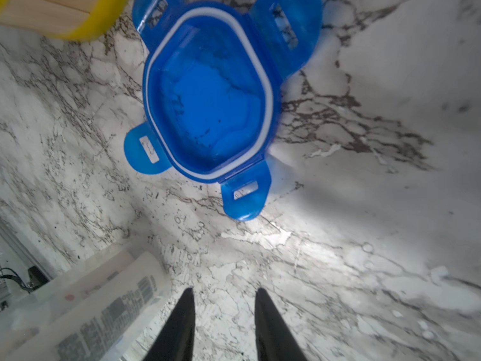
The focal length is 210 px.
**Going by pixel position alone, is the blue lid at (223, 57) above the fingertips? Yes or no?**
yes

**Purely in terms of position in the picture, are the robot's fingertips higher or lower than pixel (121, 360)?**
higher

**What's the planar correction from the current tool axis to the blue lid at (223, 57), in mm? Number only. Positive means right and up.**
[-2, 91]

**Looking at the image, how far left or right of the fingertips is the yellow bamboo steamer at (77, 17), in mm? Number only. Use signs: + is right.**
-91

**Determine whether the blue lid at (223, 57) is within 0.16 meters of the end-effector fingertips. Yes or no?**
yes

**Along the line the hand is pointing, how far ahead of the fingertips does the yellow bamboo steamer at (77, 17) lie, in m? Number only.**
0.093

